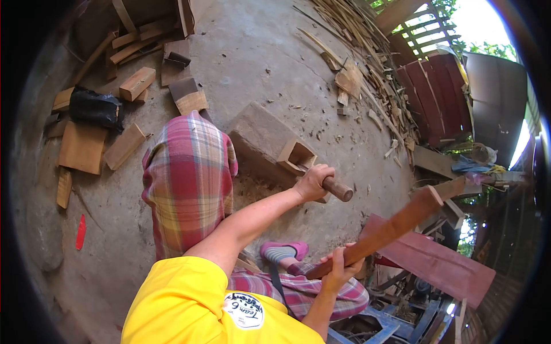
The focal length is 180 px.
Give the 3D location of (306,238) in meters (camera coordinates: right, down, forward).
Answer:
(0.134, 0.306, 0.825)

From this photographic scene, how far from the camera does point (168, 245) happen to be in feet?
0.674

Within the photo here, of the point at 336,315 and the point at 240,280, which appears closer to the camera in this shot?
the point at 240,280

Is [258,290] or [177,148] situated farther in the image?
[258,290]

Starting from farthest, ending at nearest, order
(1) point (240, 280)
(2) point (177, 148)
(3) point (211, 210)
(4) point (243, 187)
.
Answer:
(4) point (243, 187) > (1) point (240, 280) > (3) point (211, 210) > (2) point (177, 148)

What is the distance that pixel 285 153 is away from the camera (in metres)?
0.578

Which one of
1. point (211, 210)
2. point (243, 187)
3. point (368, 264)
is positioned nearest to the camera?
point (211, 210)

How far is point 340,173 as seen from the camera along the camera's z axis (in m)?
0.954

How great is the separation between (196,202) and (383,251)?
1.101 metres

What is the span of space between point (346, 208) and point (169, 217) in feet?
3.209

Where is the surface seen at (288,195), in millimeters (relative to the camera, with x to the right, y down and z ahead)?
(23, 44, 417)

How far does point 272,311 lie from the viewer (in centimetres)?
21.2

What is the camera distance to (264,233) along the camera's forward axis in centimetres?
72.2

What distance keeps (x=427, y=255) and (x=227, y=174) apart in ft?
3.462

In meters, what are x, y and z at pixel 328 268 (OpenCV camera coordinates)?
(0.106, 0.200, 0.334)

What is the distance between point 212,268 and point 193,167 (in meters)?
0.123

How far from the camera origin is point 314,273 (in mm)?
366

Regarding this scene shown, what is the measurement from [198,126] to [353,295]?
57.0 cm

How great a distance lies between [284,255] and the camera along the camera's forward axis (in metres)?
0.649

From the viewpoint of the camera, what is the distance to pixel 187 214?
0.188m

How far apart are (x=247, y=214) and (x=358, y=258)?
0.227m

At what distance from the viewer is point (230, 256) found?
0.761 ft

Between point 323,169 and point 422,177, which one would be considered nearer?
point 323,169
